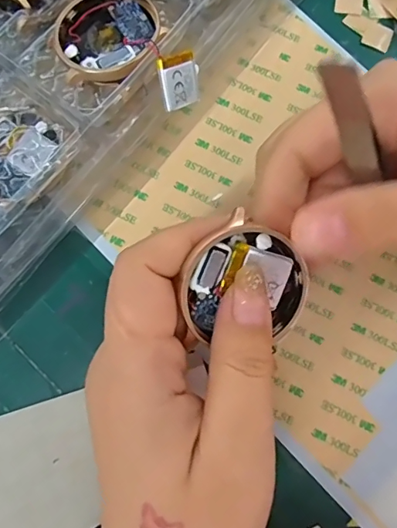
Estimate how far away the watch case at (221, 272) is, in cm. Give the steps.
Edge pixels: (241, 208), (206, 345)
True size ~ 4.8 cm
Size in pixels = sqrt((241 - 206)**2 + (345 - 208)**2) = 141 px
Focal length ~ 470 px
Depth = focal length * true size / size in pixels = 470 * 4.8 / 141 = 16.0 cm
